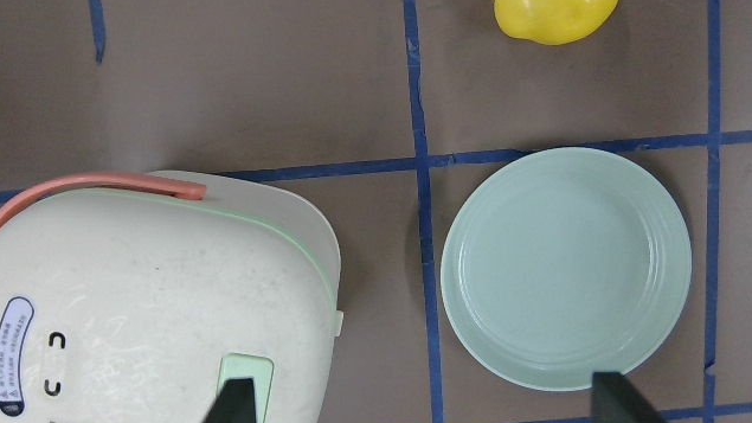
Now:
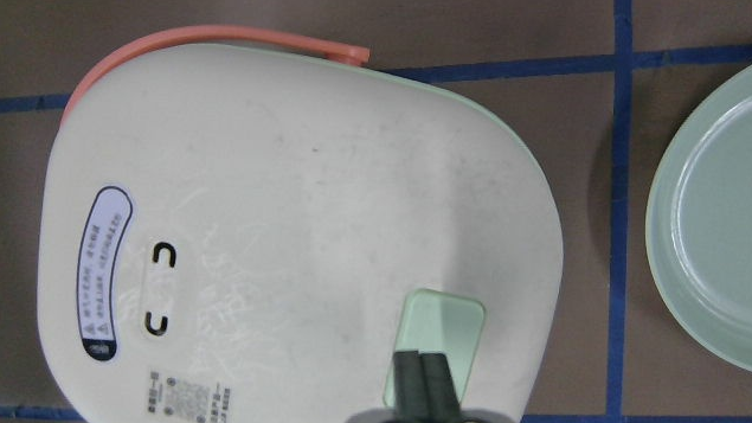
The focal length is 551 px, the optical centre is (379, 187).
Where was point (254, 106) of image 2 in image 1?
[116, 240]
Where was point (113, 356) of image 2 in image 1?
[21, 412]
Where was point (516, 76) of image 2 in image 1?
[345, 174]
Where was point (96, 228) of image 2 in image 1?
[8, 325]
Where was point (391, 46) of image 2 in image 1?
[249, 153]
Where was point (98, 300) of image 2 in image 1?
[10, 374]
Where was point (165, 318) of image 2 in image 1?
[58, 383]
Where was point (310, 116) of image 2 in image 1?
[154, 246]
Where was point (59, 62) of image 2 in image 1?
out of view
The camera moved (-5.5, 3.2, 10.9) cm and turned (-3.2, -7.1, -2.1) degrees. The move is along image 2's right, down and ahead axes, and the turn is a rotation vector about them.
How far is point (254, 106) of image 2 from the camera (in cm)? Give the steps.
In image 1: (116, 240)
Lens distortion: small
With the camera's turn undone = (116, 240) rotated by (3.2, 7.1, 2.1) degrees = (195, 199)
Parallax in y = 199 - 106 = 93 px
Pixels from centre = 199 - 187 = 12 px
Depth = (focal length * move down - pixels from centre * move ahead) / parallax = (551 * 3.2 - 12 * 10.9) / 93 = (1763.2 - 130.8) / 93 = 1632.4 / 93 = 17.6 cm
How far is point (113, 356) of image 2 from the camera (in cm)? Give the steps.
In image 1: (21, 412)
Lens distortion: small
With the camera's turn undone = (21, 412) rotated by (3.2, 7.1, 2.1) degrees = (110, 352)
Parallax in y = 352 - 356 = -4 px, too small to triangulate
Depth by eye: about 19.3 cm
